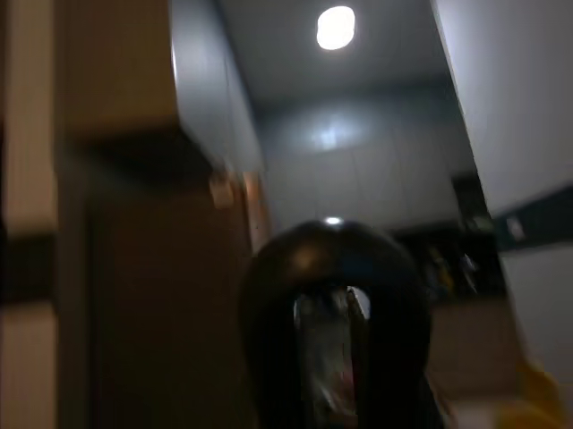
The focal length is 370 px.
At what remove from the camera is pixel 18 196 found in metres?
0.995

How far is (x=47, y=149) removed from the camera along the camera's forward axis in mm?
1005

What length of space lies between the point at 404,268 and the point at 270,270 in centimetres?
2.5

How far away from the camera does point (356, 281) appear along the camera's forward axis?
0.065 m

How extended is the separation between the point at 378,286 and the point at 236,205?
3.254 ft

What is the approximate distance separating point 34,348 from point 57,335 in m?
0.064

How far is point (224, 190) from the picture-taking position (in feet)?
3.445

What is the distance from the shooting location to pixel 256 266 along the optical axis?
0.070 m

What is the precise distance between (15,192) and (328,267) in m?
1.207

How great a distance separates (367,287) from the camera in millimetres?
66

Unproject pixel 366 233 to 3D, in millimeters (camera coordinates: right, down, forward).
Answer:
(15, 4, 68)

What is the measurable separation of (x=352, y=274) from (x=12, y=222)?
1.198m

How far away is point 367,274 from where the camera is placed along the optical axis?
6.5 centimetres

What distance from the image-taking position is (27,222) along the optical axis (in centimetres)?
97.9

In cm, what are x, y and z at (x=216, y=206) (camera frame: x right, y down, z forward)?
(-21.1, -2.1, 104.7)

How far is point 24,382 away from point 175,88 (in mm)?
863

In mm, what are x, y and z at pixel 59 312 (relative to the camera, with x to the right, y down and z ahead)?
(-598, 260, 937)

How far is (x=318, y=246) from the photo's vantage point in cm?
6.6
